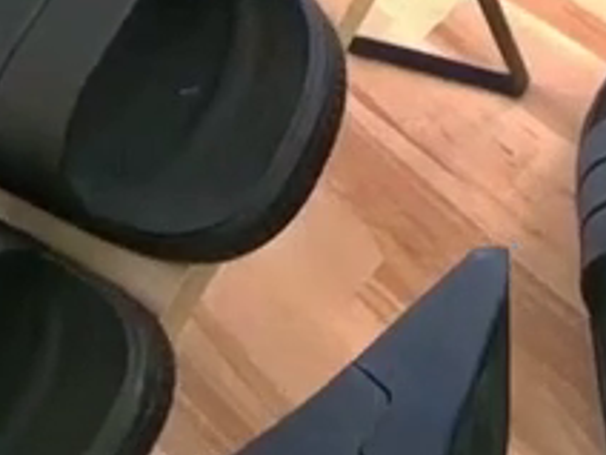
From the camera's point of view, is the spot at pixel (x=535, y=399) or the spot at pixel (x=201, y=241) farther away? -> spot at pixel (x=535, y=399)
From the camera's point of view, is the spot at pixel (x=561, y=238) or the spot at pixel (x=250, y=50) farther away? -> spot at pixel (x=561, y=238)
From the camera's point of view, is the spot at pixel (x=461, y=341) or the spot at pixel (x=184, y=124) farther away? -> spot at pixel (x=184, y=124)
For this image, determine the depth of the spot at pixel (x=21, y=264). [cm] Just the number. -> 27.3
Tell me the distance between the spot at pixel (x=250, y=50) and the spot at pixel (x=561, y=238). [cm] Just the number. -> 18.1
